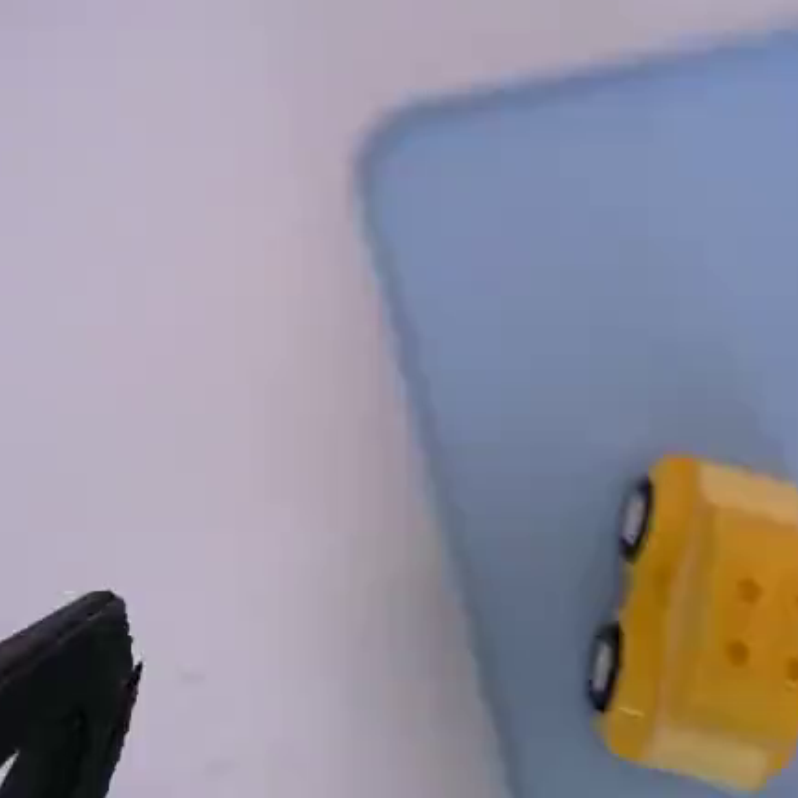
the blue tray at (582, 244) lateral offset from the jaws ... 4.0 cm to the right
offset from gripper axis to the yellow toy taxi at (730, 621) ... 6.8 cm to the right and 7.4 cm down
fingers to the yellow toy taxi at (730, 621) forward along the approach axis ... 7.3 cm
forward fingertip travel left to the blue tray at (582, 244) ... 20.1 cm
